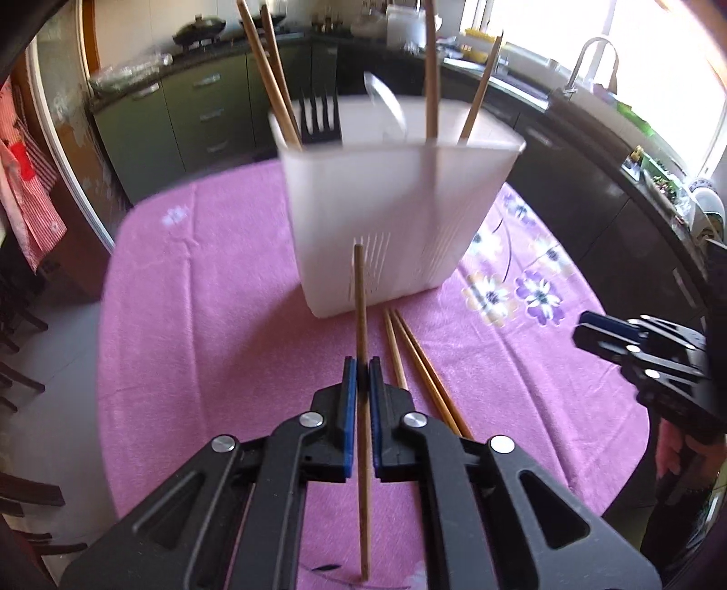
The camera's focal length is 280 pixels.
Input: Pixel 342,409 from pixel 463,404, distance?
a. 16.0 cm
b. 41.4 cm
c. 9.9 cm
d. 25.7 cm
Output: a. 16.0 cm
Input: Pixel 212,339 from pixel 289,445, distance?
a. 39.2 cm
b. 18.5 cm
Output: b. 18.5 cm
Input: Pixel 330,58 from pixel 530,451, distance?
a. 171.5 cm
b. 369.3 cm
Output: a. 171.5 cm
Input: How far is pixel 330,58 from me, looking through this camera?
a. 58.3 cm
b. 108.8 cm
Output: b. 108.8 cm
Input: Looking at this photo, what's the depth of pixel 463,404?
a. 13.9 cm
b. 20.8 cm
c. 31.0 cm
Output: b. 20.8 cm
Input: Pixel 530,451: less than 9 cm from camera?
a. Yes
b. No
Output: b. No
